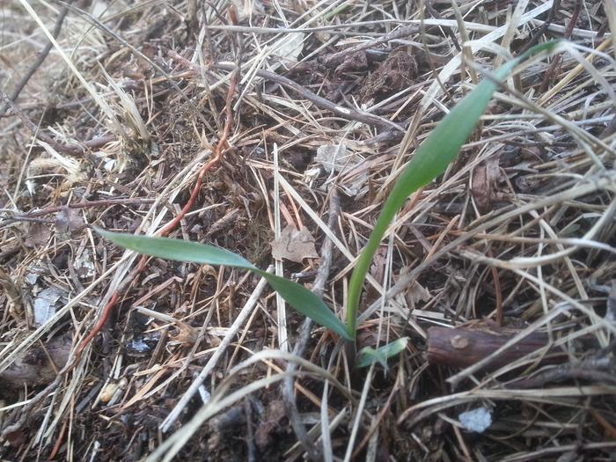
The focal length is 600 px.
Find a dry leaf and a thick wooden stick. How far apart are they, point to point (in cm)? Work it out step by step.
Dry leaf: at (487, 184), depth ≈ 25.7 cm
Thick wooden stick: at (482, 347), depth ≈ 22.8 cm
Offset across the image ≈ 6.5 cm
Depth offset = 25.7 − 22.8 = 2.9 cm
Distance = √(offset across the image² + depth offset²) = √(6.5² + 2.9²) = 7.1 cm
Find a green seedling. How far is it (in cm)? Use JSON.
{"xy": [395, 200], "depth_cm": 20.7}
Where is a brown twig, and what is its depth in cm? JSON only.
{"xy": [168, 225], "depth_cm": 29.3}
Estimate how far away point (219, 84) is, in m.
0.326
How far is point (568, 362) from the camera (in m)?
0.225
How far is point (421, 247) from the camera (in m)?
0.264
